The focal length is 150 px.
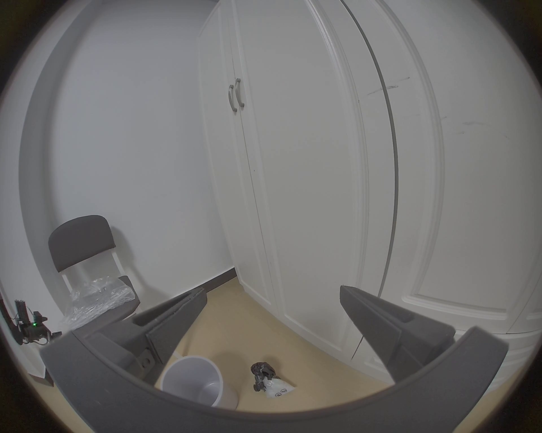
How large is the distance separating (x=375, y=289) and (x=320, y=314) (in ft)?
0.791

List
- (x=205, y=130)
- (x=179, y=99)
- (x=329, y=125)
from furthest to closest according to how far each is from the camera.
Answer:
(x=179, y=99)
(x=205, y=130)
(x=329, y=125)

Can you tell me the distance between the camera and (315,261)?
0.371 meters

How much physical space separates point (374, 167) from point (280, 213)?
0.269 metres

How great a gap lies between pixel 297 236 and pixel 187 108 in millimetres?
1069

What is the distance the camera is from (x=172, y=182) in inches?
31.15

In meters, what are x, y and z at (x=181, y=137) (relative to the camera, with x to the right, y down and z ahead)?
(-0.577, -0.510, 0.775)

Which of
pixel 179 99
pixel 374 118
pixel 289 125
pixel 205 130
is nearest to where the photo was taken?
pixel 374 118

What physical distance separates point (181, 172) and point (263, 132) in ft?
2.335

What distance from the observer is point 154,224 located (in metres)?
0.741

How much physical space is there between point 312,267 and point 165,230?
0.878 metres

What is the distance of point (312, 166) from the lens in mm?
295

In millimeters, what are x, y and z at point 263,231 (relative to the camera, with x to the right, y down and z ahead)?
(-25, 51, 515)

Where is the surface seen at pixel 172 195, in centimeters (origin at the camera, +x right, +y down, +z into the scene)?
(-61.0, -13.2, 80.0)

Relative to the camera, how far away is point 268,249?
20.71 inches

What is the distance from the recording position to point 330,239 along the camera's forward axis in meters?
0.318

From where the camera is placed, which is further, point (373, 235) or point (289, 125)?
point (289, 125)

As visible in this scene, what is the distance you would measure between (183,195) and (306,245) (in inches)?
32.77

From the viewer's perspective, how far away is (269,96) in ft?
1.015

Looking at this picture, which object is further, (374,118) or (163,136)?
(163,136)

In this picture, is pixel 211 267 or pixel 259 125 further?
pixel 211 267

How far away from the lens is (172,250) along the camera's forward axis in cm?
82.7

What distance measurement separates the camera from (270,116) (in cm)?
33.1
